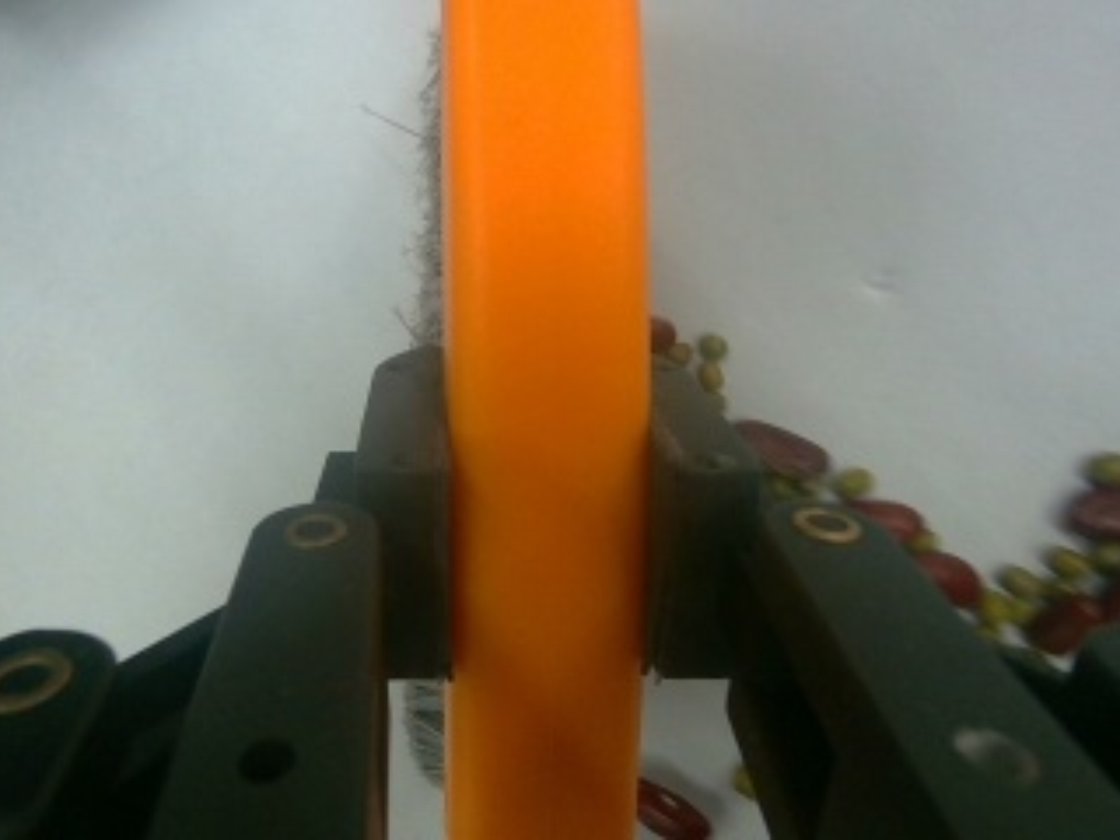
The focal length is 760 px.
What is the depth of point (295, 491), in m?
0.159
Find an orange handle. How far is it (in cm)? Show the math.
Pixel: (544, 113)
Edges: (449, 420), (645, 420)
Size in pixels = 645 - 449 = 196 px
Physical size ≈ 1.8 cm
Distance from the camera = focal length · physical size / size in pixels = 760 · 1.8 / 196 = 7.0 cm
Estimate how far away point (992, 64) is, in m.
0.118
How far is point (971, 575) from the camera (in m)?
0.116
